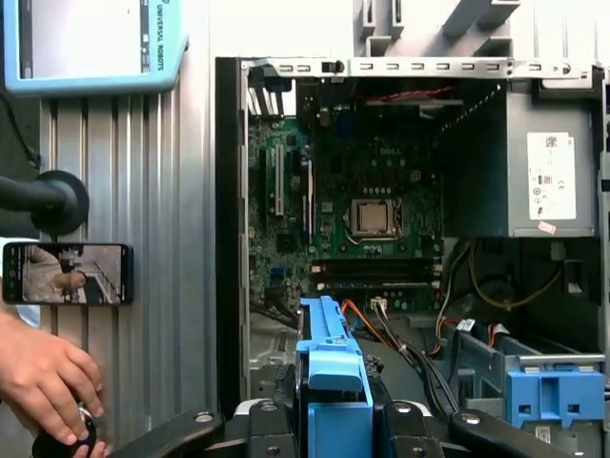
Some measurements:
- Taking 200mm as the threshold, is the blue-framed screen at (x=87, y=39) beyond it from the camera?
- yes
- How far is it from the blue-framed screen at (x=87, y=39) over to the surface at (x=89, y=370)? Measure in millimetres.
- 411mm
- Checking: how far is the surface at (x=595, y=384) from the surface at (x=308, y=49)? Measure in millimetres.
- 475mm
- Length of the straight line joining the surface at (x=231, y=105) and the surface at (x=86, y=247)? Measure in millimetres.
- 292mm
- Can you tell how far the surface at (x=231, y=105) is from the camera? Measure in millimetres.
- 317mm
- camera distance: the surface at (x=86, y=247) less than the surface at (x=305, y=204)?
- no
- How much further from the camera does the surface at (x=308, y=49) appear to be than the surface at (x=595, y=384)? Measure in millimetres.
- 166mm
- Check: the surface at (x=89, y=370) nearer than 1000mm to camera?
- yes
